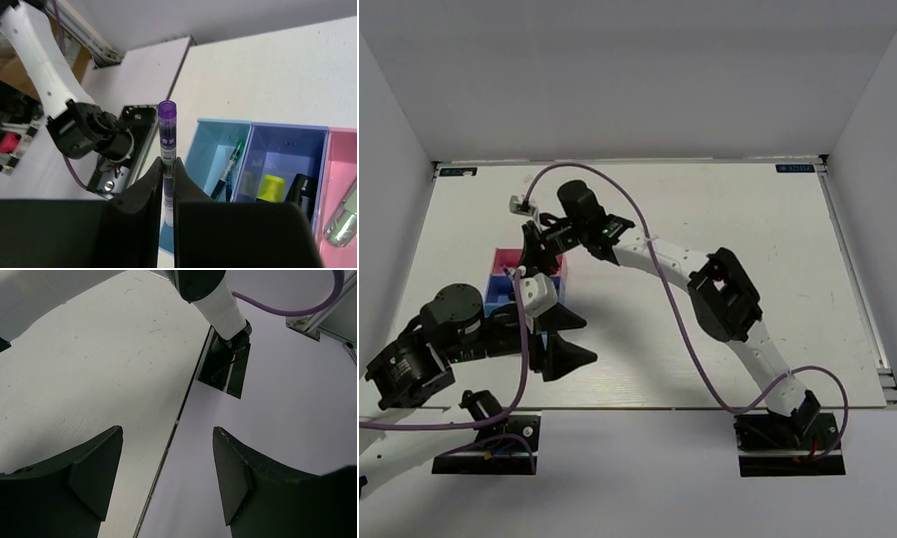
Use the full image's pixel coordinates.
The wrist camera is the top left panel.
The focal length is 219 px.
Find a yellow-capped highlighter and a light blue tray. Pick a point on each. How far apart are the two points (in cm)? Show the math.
Yellow-capped highlighter: pixel (272, 187), depth ≈ 26.3 cm
Light blue tray: pixel (207, 142), depth ≈ 31.5 cm
Gap across the image ≈ 8.8 cm
Depth gap = 31.5 - 26.3 = 5.2 cm
Straight-line distance = √(gap across the image² + depth gap²) = √(8.8² + 5.2²) = 10.2 cm
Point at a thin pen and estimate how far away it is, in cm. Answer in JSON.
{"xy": [166, 125], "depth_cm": 11.1}
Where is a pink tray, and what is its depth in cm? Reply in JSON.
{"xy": [341, 161], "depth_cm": 25.1}
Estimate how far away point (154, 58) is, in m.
0.551
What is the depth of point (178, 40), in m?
0.526
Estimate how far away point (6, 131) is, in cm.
74.7
